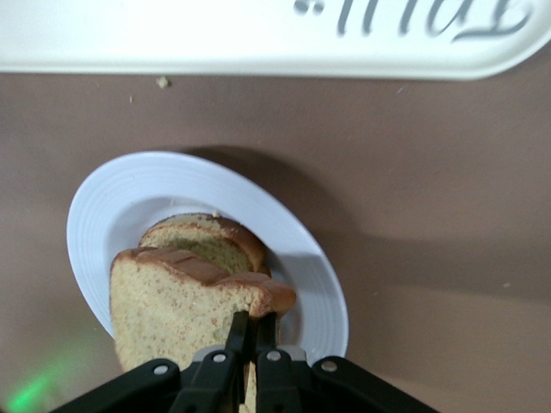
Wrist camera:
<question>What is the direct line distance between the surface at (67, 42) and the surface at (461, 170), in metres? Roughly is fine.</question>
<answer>around 0.26 metres</answer>
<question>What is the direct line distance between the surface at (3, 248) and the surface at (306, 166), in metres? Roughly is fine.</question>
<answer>around 0.34 metres</answer>
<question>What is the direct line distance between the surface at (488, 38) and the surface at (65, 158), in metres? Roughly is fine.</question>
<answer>around 0.29 metres</answer>
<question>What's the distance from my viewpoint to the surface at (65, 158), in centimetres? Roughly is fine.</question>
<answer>around 26 centimetres</answer>
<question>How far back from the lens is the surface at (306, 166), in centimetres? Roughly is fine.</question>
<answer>around 20 centimetres</answer>
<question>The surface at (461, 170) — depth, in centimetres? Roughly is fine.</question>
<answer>around 17 centimetres</answer>
